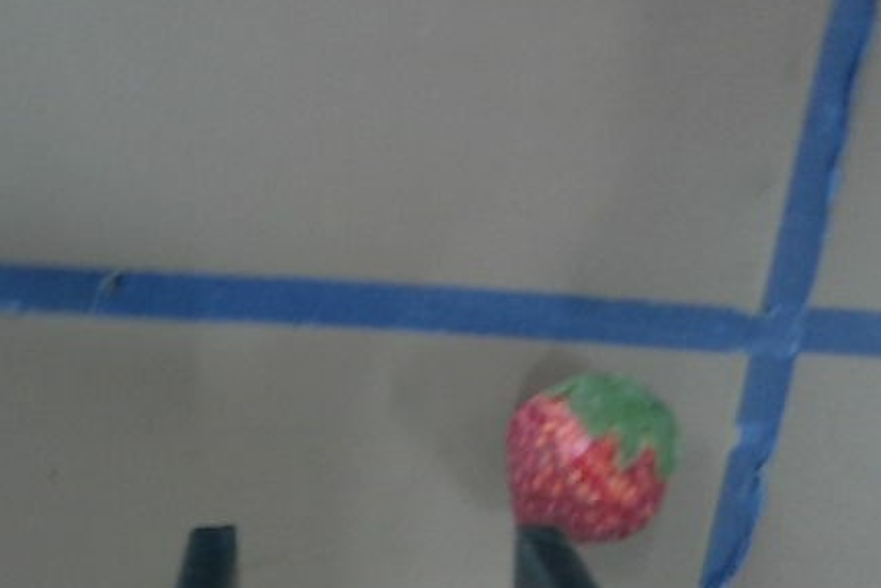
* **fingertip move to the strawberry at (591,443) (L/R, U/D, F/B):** right 0.04 m, up 0.02 m and forward 0.03 m
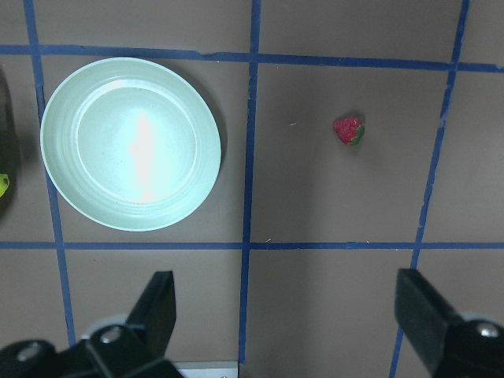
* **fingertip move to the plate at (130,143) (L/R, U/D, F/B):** left 0.17 m, up 0.03 m and forward 0.28 m
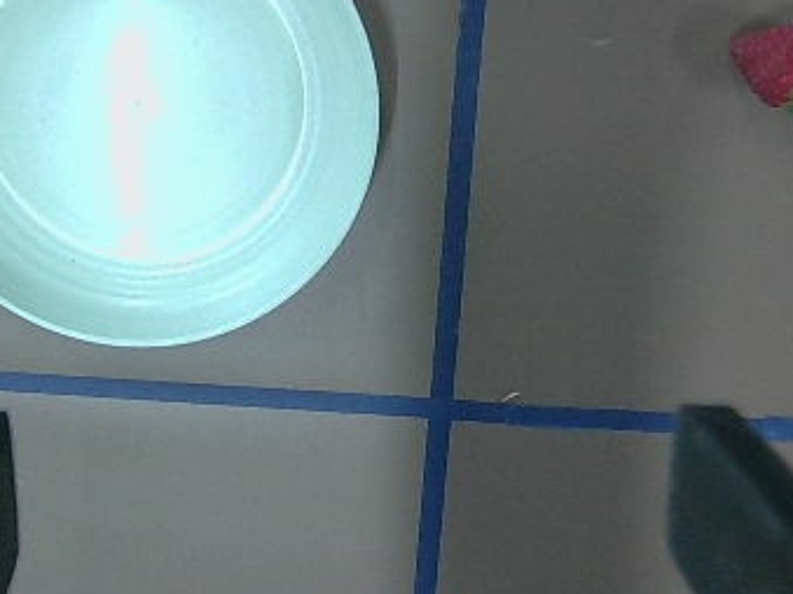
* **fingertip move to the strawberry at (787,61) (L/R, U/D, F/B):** right 0.18 m, up 0.03 m and forward 0.26 m
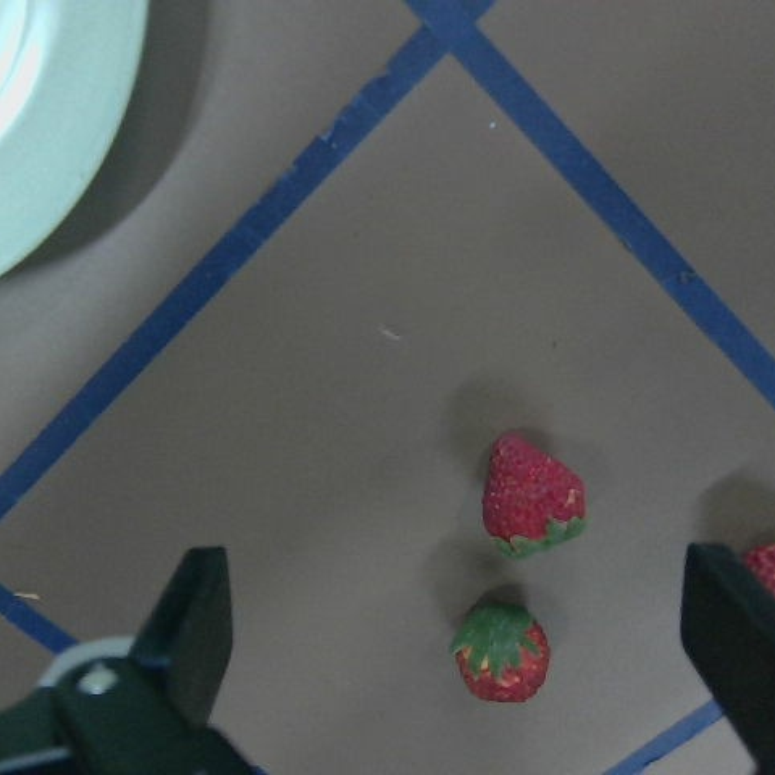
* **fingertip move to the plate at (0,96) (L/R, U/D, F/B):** left 0.12 m, up 0.10 m and forward 0.06 m
